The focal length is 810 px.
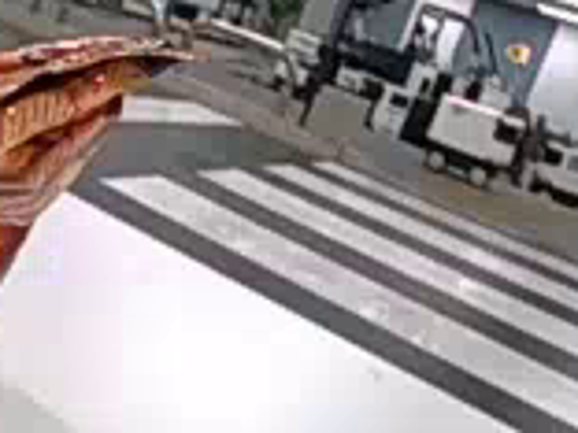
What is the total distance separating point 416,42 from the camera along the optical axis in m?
10.226

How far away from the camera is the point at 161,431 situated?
0.397 m

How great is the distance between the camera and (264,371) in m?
0.511

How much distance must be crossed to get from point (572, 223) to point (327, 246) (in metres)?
4.219

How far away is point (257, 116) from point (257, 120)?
42mm

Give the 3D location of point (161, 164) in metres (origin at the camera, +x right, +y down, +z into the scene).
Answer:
(-0.700, -0.281, 4.348)

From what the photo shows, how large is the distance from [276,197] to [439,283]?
3.316 feet

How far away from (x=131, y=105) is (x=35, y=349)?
543.2 cm

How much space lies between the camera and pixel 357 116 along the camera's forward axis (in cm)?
698.4

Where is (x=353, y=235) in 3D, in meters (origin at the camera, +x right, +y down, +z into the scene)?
(0.328, 0.092, 4.466)

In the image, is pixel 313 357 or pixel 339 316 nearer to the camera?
pixel 313 357

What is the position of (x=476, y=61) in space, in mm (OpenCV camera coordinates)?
(2312, -1981, 10529)

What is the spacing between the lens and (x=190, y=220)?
3.541 meters

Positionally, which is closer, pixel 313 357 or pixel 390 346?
pixel 313 357

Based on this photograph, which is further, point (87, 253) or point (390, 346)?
point (390, 346)

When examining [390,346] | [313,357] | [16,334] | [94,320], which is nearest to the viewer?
[16,334]

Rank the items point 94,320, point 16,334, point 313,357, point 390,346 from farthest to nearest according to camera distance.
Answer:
point 390,346 > point 313,357 > point 94,320 > point 16,334

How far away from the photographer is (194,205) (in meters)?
3.782

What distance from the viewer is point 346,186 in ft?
19.022

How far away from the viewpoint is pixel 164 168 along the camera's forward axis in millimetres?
4269

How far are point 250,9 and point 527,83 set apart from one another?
11.855 feet

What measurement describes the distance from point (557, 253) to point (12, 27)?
16.653ft

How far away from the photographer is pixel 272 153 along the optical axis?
232.49 inches
